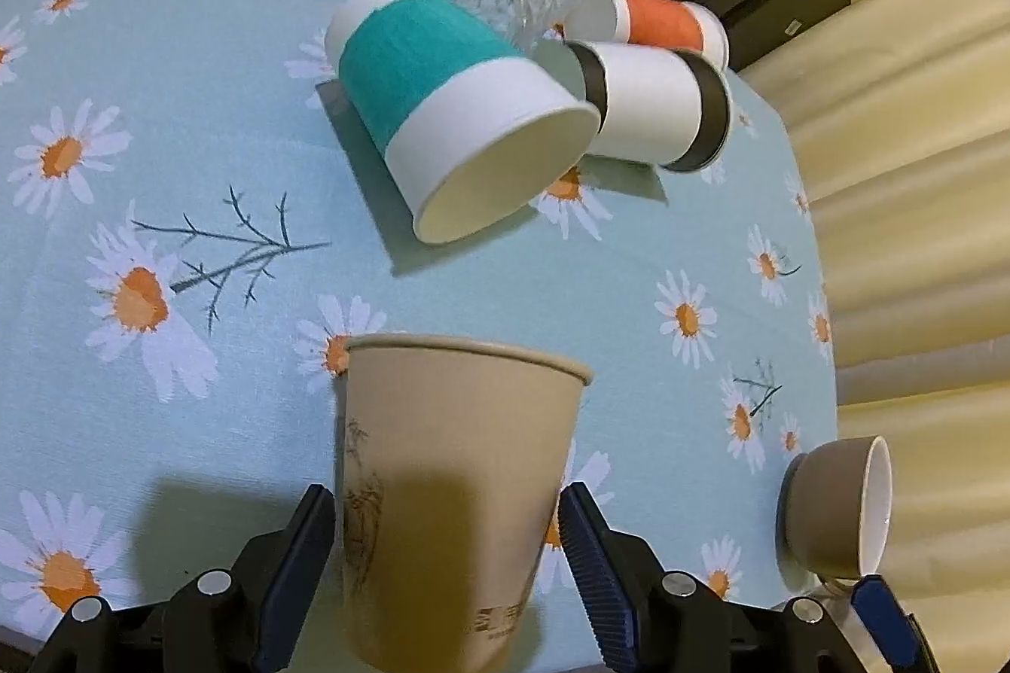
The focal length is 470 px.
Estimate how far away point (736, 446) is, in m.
0.236
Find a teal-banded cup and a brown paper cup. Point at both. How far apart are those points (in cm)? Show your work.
Teal-banded cup: pixel (474, 129), depth ~ 11.3 cm
Brown paper cup: pixel (457, 432), depth ~ 9.4 cm
Difference across the image ~ 7.8 cm
Depth difference = 11.3 - 9.4 = 1.9 cm
Straight-line distance = sqrt(difference across the image**2 + depth difference**2) = sqrt(7.8**2 + 1.9**2) = 8.0 cm
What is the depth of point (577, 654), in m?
0.175
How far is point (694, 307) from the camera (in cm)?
23.5
